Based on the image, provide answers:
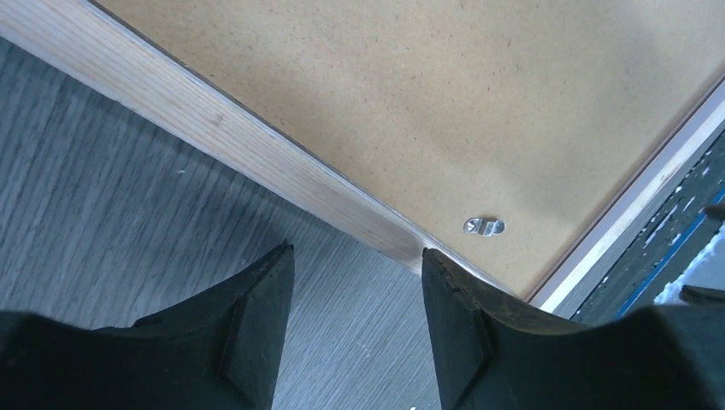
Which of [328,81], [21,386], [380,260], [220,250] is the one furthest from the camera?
[380,260]

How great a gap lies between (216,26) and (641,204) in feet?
0.779

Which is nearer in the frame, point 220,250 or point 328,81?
point 328,81

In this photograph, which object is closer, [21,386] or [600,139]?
[21,386]

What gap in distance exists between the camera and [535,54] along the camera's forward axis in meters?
0.145

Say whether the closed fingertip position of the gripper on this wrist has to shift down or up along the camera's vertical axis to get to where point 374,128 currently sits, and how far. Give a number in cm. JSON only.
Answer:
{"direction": "up", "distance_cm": 4.6}

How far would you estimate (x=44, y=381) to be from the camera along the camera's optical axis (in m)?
0.036

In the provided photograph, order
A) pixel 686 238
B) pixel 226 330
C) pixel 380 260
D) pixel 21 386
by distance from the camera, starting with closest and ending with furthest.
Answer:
1. pixel 21 386
2. pixel 226 330
3. pixel 380 260
4. pixel 686 238

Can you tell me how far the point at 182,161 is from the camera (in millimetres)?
118

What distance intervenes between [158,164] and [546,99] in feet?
0.504

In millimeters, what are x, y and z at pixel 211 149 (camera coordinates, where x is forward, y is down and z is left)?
(102, -16, 42)

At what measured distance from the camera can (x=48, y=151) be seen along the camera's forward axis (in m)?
0.102

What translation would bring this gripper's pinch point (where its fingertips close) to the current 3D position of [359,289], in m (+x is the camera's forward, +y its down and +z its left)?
(0.027, 0.021, -0.001)

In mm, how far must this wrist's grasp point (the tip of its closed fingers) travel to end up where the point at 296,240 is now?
25

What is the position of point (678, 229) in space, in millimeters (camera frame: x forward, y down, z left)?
(290, 17, -252)

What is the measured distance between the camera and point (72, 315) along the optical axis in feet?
0.411

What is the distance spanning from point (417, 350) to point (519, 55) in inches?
6.52

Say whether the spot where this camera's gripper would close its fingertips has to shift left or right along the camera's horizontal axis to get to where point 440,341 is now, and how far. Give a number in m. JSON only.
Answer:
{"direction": "right", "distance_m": 0.026}

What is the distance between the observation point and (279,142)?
109 mm

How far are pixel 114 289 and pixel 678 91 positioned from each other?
28.2 centimetres

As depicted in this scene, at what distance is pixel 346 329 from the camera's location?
0.185 meters

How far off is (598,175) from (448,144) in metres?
0.110

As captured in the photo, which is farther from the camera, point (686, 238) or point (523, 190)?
point (686, 238)

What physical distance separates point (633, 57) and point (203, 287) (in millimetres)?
215

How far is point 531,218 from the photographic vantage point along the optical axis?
0.633 feet

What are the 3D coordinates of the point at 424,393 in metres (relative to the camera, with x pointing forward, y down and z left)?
(0.245, 0.124, -0.042)

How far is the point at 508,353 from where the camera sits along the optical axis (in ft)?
0.199
